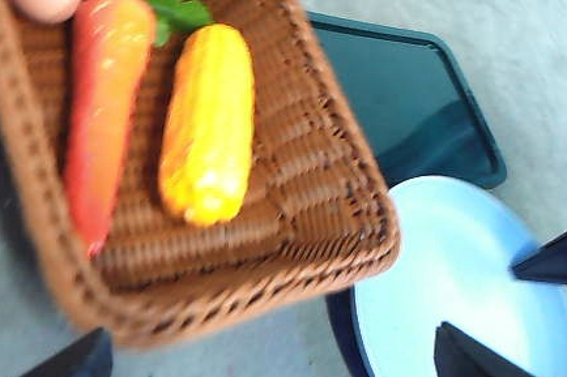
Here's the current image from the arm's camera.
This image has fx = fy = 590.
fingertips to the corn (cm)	19.4
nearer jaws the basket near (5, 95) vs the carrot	basket
